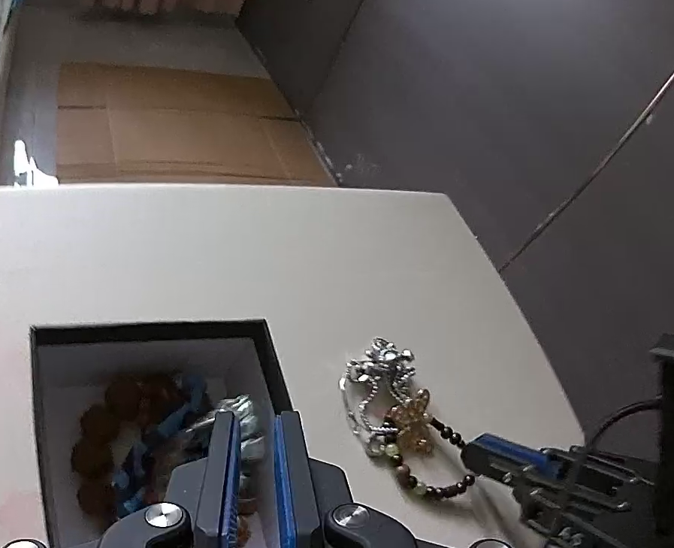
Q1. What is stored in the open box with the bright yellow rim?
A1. The rim of the open box is black rather than bright yellow, and the box contains beaded items.

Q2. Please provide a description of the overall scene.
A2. A robotic gripper is positioned over an open, dark-rimmed box containing beaded items on a white table. To the right of the box, silver and dark beaded jewelry lies on the tabletop near a second gripper. Brown cardboard and a grey surface are visible in the background.

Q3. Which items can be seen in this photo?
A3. The photo shows an open box holding beaded items, bracelets on a white table, robotic grippers and a flattened piece of cardboard.

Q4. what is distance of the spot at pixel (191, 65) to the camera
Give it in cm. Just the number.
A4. 129.1

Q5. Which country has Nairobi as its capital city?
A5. Nairobi is the capital city of Kenya.

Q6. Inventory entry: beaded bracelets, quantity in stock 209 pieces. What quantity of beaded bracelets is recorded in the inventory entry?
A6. 209 pieces.

